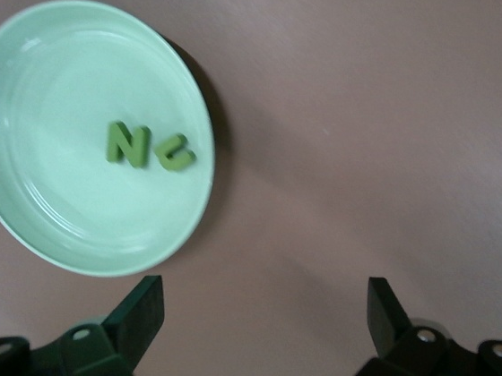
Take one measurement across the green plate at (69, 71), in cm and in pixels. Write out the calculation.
Real size ≈ 19.6 cm
Opposite edges: (106, 4), (106, 276)
Apparent size = 276 - 4 = 272 px
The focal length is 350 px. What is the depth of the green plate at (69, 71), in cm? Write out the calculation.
Depth = focal length × real size / apparent size = 350 × 19.6 / 272 = 25.2 cm
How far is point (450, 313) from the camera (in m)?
0.253
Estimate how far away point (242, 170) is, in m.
0.257
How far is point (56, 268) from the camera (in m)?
0.301
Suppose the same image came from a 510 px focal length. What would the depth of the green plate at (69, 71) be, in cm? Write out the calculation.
Depth = focal length × real size / apparent size = 510 × 19.6 / 272 = 36.8 cm
